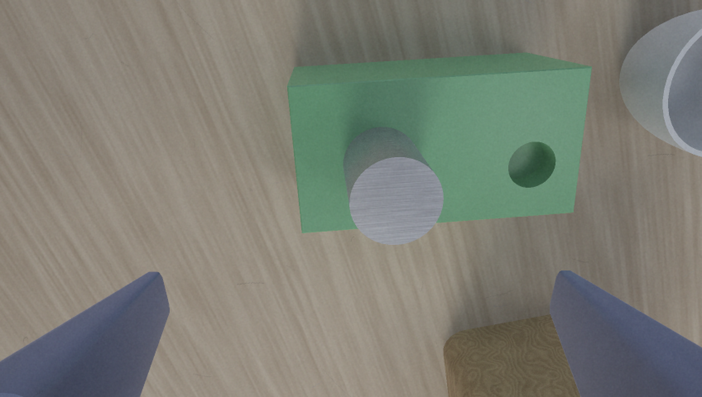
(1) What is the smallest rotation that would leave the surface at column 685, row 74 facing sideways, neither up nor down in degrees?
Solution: 90
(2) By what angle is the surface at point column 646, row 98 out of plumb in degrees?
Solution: 2
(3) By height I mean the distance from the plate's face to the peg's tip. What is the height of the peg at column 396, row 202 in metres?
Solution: 0.042
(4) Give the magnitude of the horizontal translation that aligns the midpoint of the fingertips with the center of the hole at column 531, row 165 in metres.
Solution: 0.081
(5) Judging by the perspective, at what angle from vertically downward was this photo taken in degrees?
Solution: 22
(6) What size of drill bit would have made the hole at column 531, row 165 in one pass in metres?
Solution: 0.021
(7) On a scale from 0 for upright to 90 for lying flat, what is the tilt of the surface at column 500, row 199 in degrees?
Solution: 90
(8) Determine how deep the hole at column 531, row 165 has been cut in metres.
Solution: 0.012
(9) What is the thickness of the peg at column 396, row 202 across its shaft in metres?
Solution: 0.032
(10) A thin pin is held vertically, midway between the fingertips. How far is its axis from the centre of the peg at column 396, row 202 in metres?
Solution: 0.019
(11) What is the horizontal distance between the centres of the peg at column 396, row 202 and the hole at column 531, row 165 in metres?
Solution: 0.064
